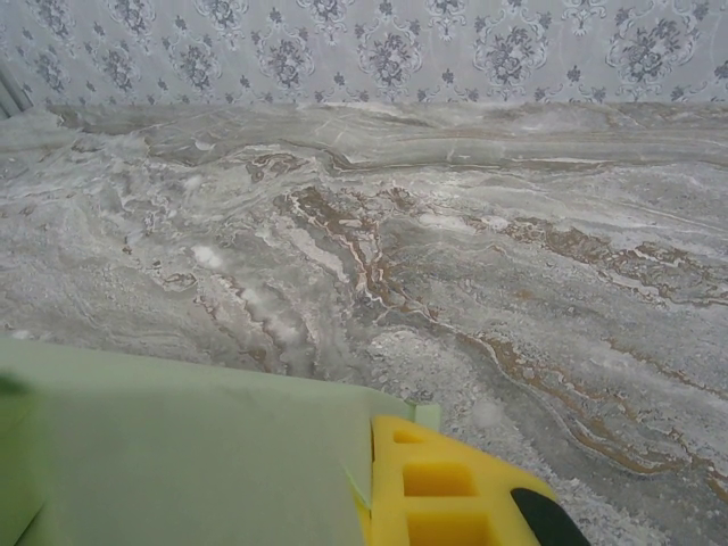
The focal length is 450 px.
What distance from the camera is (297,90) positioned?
496mm

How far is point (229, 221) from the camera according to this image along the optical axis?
12.60 inches

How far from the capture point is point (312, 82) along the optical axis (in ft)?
1.593

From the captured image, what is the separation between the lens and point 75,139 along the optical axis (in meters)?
0.480

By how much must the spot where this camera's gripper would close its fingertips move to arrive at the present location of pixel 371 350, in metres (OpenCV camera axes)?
(0.002, 0.002, 0.124)

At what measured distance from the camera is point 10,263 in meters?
0.315

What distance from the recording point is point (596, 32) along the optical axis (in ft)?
1.248

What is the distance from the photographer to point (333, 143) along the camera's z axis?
39.3 centimetres

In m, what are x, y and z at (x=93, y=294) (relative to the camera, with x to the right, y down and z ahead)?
(-0.171, 0.013, 0.278)

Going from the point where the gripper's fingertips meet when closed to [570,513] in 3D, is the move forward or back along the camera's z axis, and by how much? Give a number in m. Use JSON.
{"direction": "back", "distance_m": 0.036}

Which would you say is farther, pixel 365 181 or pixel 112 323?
pixel 365 181

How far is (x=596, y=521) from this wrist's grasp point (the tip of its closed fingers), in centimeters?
10.9

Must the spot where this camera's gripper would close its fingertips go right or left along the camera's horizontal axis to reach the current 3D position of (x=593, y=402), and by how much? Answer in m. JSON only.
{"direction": "right", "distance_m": 0.094}

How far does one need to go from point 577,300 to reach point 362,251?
4.88 inches

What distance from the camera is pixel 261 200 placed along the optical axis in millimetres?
337

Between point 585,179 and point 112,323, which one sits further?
point 585,179

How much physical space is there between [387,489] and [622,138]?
363mm

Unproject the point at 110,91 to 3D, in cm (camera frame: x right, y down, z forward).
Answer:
(-33.1, -23.6, 57.2)

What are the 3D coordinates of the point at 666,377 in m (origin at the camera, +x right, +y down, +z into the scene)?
(0.128, 0.044, 0.187)

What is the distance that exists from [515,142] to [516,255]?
0.141 meters

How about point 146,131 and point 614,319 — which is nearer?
point 614,319

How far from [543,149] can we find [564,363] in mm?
203

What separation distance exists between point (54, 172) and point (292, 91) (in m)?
0.255

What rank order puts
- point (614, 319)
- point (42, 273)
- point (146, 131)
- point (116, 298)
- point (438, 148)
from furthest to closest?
point (146, 131), point (438, 148), point (42, 273), point (116, 298), point (614, 319)

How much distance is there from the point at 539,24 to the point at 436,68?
0.326 feet

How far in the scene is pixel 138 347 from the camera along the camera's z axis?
23.8 centimetres

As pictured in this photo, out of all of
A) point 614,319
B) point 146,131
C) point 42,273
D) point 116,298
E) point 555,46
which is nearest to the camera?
point 614,319
